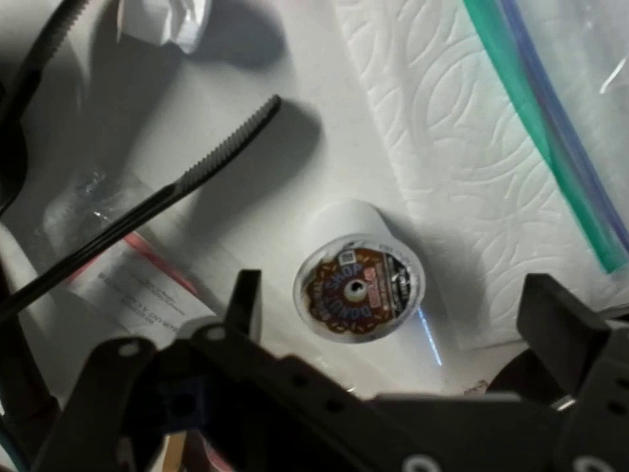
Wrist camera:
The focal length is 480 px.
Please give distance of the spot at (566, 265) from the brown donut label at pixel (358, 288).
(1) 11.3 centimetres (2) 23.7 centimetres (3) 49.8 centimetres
(1)
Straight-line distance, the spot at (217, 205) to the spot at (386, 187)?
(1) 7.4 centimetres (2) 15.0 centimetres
(1)
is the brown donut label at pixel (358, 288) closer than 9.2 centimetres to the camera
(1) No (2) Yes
(1)
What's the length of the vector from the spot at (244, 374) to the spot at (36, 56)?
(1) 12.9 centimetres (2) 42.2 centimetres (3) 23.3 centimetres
(1)
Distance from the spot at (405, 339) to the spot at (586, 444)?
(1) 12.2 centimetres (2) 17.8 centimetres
(2)
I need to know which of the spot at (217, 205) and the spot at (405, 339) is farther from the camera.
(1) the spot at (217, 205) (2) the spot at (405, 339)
(2)
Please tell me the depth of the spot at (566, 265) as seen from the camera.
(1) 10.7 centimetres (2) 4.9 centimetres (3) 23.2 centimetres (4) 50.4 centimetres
(3)
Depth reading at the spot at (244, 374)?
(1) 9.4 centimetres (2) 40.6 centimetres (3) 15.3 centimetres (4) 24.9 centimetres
(1)
